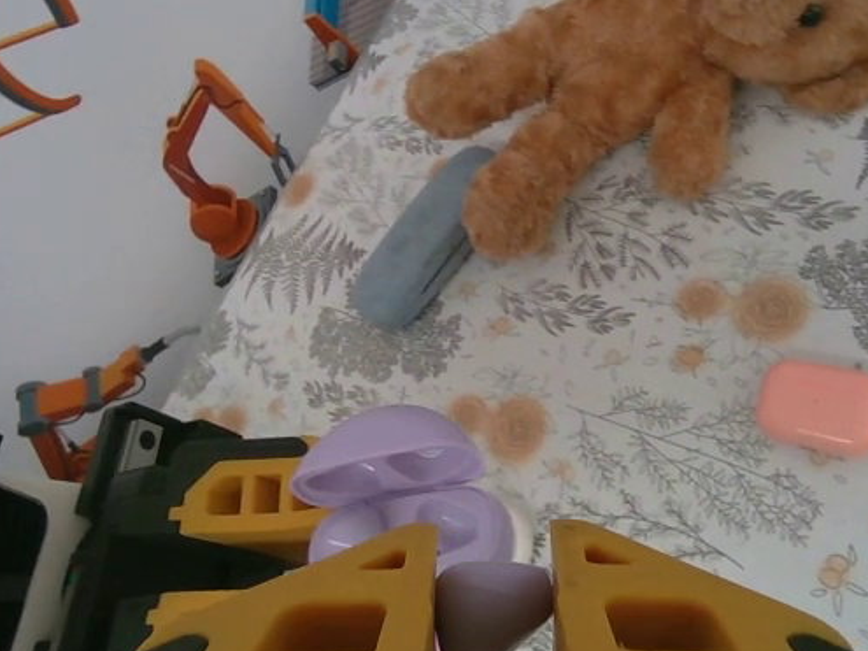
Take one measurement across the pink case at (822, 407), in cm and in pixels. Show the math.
Actual size: about 4.4 cm
Edge pixels: (815, 450), (830, 365)
Size in pixels = sqrt((830 - 815)^2 + (450 - 365)^2) = 86 px
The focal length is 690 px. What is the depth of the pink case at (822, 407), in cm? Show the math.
Depth = focal length * actual size / size in pixels = 690 * 4.4 / 86 = 35.3 cm
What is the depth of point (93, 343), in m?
0.67
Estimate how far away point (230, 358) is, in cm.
63.5
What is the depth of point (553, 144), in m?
0.47
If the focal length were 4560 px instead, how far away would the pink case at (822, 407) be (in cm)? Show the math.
Depth = focal length * actual size / size in pixels = 4560 * 4.4 / 86 = 233.3 cm
